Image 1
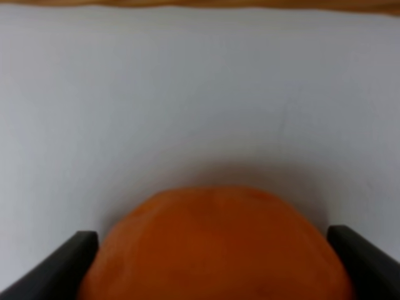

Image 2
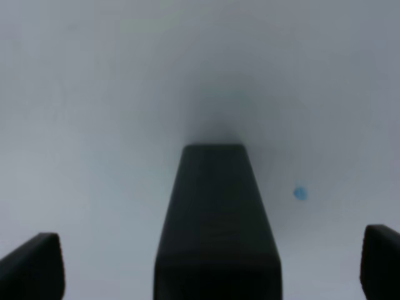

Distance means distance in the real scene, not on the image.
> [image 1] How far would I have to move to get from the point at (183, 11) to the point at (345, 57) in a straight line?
5.6 cm
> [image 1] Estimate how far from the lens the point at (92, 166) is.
13.2 cm
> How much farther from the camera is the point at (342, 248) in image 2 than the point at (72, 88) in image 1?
8.8 cm
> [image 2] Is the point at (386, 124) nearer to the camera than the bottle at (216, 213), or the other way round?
The bottle at (216, 213)
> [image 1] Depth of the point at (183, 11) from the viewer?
12.6 cm
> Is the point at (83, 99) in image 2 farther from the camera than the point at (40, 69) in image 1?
Yes
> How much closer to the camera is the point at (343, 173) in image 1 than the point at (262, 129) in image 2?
6.1 cm
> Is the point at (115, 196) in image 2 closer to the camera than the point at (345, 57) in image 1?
No
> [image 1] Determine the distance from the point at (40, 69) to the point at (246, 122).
7.2 cm
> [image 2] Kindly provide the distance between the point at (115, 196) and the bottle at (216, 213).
9.8 cm
